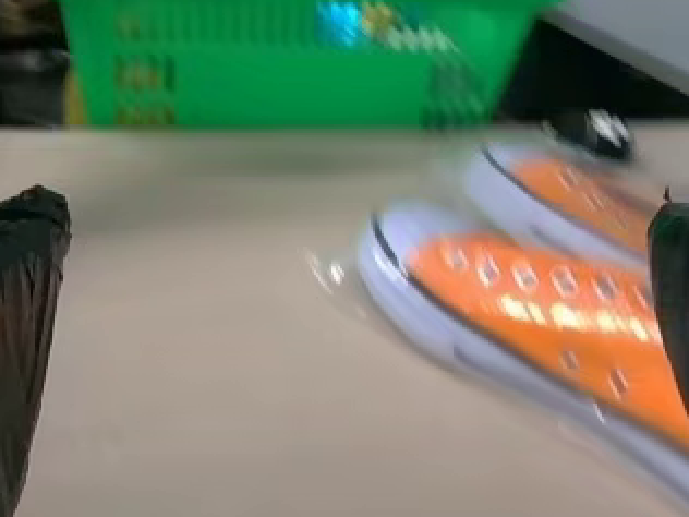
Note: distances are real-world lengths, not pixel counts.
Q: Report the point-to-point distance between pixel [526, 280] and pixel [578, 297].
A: ~26 mm
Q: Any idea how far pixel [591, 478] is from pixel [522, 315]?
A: 71 mm or so.
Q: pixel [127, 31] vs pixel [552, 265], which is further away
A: Pixel [127, 31] is more distant.
